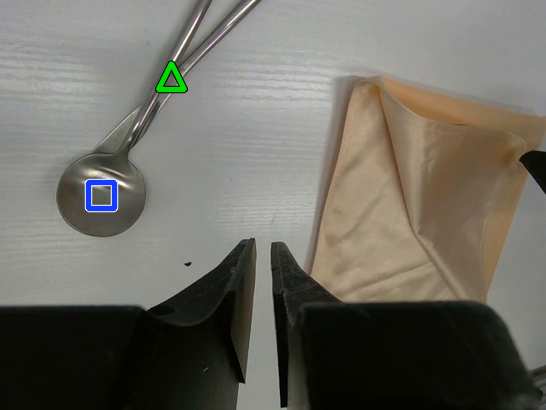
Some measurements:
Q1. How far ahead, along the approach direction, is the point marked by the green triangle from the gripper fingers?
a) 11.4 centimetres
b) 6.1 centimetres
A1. a)

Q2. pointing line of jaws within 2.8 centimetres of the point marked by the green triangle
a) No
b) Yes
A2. a)

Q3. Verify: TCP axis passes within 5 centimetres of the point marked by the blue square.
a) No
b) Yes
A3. a)

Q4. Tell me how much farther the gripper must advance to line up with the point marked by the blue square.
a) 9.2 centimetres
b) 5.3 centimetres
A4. b)

